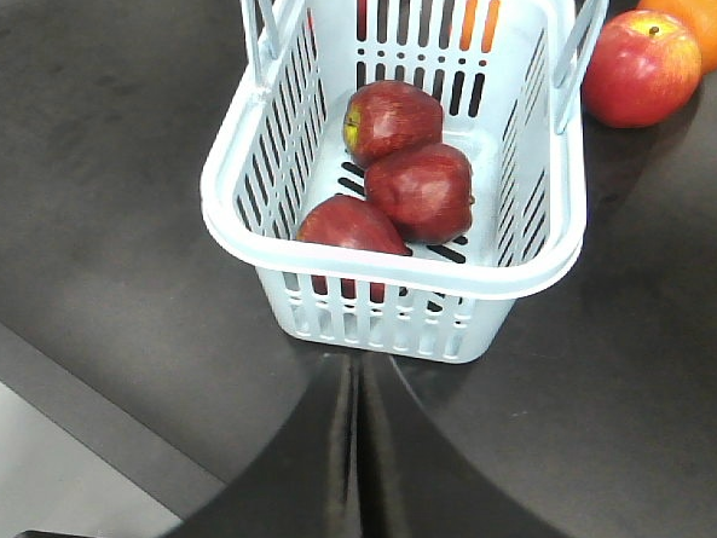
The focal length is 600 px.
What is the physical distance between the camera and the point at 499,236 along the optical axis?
434mm

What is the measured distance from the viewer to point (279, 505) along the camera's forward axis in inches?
2.71

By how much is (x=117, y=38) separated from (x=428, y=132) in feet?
1.21

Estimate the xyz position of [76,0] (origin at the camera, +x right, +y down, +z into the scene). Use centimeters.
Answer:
(-30.9, -29.6, 65.8)

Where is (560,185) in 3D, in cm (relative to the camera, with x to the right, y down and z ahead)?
(10.6, -4.4, 31.6)

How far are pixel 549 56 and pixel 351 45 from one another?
0.16 meters

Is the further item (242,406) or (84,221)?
(84,221)

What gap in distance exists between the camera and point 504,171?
463 millimetres

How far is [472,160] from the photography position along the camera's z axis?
0.51 m

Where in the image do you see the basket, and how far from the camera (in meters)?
[379, 324], 0.373 meters

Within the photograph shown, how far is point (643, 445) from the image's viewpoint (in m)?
0.39

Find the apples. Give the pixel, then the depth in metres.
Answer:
(347, 225), 0.386 metres

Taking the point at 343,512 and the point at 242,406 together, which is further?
the point at 242,406

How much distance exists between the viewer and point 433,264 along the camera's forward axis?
28.1 centimetres

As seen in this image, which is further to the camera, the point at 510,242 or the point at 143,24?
the point at 143,24

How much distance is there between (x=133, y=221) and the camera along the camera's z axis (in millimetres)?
487

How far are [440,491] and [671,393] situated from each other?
0.39 meters

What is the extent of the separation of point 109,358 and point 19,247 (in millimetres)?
133

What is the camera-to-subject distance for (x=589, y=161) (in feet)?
1.71
